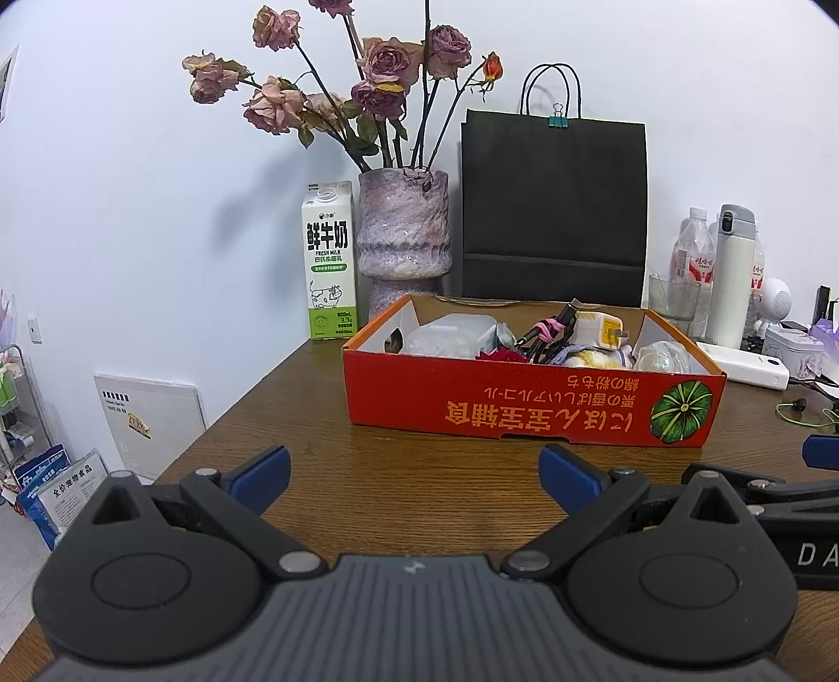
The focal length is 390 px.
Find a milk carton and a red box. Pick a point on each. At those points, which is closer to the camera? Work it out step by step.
Milk carton: at (327, 206), depth ≈ 51.7 cm
Red box: at (487, 398), depth ≈ 30.1 cm
Compare the depths: 30.1 < 51.7
Answer: red box
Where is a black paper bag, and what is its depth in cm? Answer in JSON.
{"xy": [555, 202], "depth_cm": 46.9}
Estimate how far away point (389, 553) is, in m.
0.205
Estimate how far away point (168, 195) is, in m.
0.644
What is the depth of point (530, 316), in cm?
49.7
